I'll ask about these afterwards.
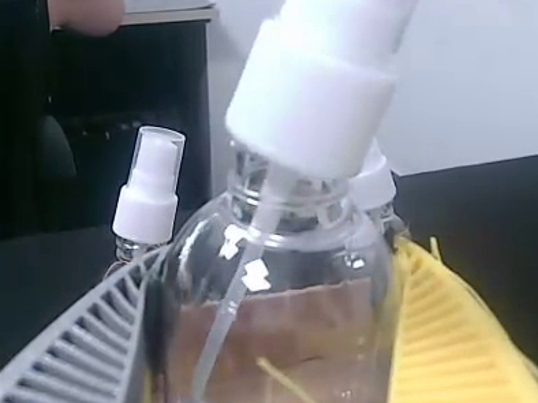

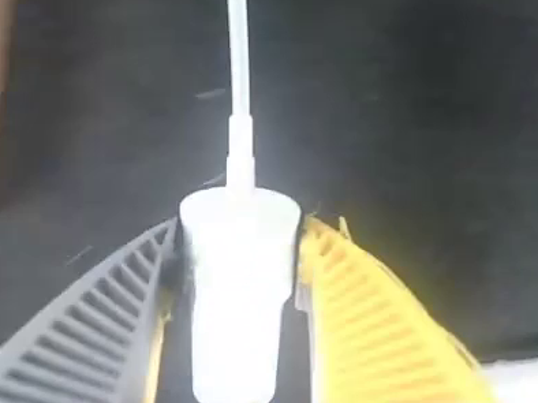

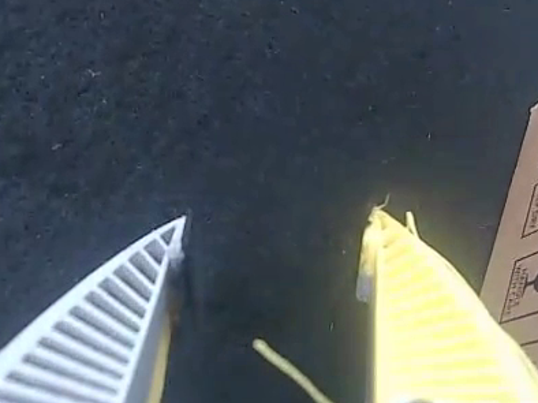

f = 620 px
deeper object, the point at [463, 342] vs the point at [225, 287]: The point at [225, 287].
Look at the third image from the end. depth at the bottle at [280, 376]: 4.1 inches.
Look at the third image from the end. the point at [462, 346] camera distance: 3.9 inches.
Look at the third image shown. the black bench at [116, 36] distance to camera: 7.3 inches.
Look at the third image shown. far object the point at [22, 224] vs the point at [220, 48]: The point at [220, 48].
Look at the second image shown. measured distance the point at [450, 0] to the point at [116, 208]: 5.2 inches.
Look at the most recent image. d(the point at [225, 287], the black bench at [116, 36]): 3.3 inches.
